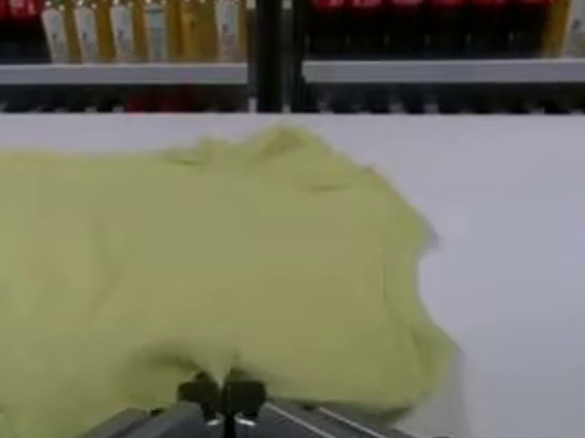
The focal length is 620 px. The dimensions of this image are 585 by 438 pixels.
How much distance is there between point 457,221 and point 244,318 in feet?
0.725

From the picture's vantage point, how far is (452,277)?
0.461m

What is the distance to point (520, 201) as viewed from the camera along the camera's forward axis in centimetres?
56.6

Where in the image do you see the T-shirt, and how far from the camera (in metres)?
(88, 260), 0.447 metres

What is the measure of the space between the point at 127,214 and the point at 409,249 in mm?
232

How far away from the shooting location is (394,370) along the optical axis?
14.18 inches

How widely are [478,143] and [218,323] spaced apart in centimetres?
39.9

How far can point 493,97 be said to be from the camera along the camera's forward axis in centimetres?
140.3

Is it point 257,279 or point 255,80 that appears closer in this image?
point 257,279

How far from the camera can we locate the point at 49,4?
121.9 cm

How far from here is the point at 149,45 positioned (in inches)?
48.78

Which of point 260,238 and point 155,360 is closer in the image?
point 155,360

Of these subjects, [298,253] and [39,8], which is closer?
[298,253]

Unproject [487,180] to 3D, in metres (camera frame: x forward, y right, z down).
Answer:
(0.599, 0.176, -0.034)

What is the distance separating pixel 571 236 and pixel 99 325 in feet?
1.208

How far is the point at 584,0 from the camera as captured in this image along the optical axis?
1152mm

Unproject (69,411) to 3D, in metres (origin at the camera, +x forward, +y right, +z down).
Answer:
(0.297, -0.114, 0.098)

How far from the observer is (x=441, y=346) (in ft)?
1.277
